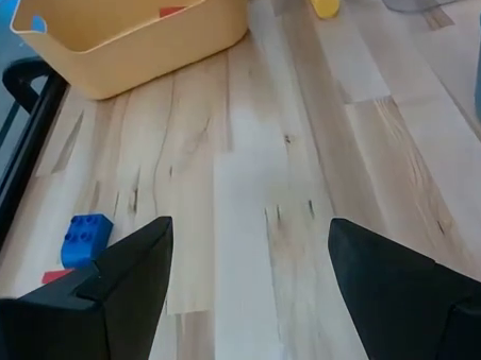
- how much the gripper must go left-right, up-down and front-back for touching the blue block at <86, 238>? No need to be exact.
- left 126 mm, then down 99 mm, then forward 161 mm
